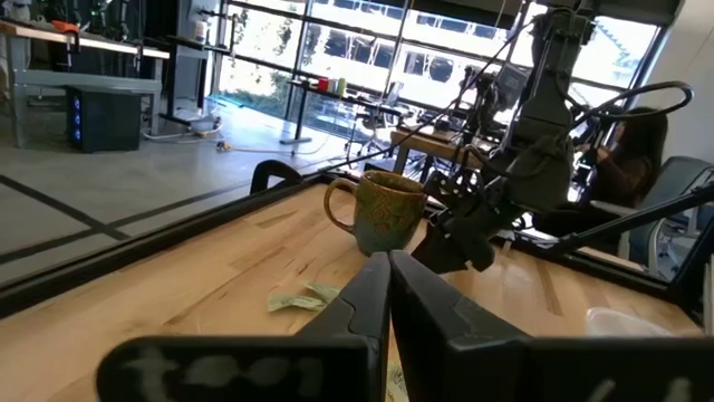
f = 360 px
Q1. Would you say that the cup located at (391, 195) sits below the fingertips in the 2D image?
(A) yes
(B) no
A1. B

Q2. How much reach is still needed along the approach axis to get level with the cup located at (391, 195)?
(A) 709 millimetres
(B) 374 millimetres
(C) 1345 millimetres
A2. B

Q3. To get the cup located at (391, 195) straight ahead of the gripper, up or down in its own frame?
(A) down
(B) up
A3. A

